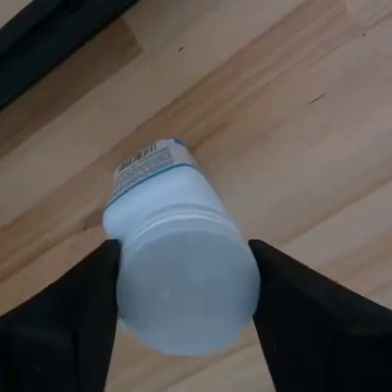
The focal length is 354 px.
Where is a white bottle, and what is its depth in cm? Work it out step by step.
Position in the image: (180, 256)
Endpoints: (116, 290), (231, 219)
Apparent size = sqrt((231 - 116)^2 + (290 - 219)^2) = 135 px
Physical size: about 3.5 cm
Depth = focal length * physical size / apparent size = 354 * 3.5 / 135 = 9.2 cm
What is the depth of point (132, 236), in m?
0.092
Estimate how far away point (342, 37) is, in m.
0.145
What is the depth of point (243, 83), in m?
0.152
